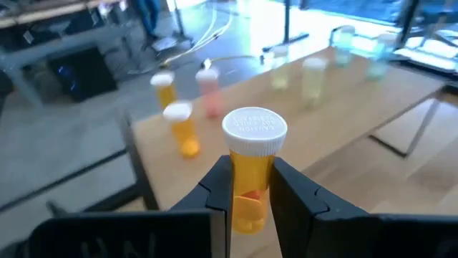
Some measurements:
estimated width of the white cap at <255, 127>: 2.5 centimeters.
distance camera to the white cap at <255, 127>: 9.4 centimeters.
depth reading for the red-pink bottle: 29.2 centimeters.
